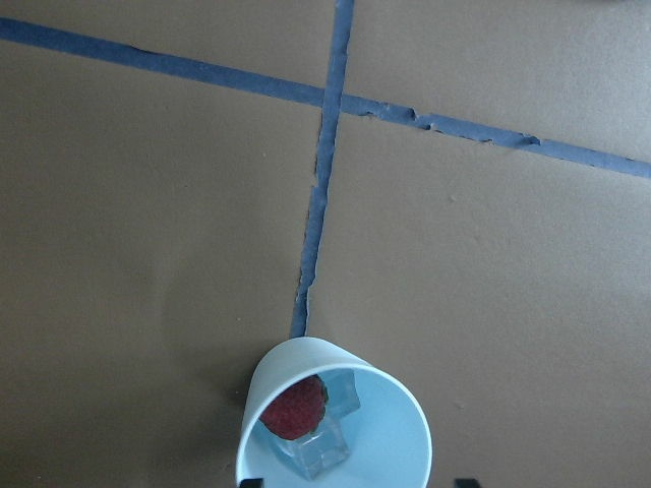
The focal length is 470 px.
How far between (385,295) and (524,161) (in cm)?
11.8

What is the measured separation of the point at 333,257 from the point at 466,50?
141 mm

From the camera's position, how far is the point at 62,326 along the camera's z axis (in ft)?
0.747

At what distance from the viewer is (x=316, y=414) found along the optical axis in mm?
232

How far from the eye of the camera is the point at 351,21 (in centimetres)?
25.2

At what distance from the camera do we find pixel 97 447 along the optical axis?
0.774 ft

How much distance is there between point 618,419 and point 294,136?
0.288 metres

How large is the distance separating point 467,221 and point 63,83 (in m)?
0.223

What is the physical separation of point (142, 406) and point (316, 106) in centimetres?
17.9

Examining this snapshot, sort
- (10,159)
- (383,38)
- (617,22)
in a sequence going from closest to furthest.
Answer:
(10,159)
(383,38)
(617,22)

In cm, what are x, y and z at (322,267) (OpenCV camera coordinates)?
(-0.2, 1.2, 25.9)

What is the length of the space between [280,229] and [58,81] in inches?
4.92

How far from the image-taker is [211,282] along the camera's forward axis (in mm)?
244

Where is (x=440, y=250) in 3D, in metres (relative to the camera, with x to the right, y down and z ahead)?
(0.067, 0.002, 0.276)

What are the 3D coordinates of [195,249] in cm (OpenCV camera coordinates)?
(-6.6, 0.1, 24.1)

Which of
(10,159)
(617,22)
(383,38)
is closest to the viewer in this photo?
(10,159)

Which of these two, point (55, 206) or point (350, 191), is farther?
point (350, 191)

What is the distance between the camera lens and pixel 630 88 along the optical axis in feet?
0.991

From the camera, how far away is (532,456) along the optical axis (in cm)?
30.5

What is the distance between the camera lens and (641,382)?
0.324 meters

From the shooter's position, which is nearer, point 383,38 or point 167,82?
point 167,82

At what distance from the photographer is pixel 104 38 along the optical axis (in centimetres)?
22.3
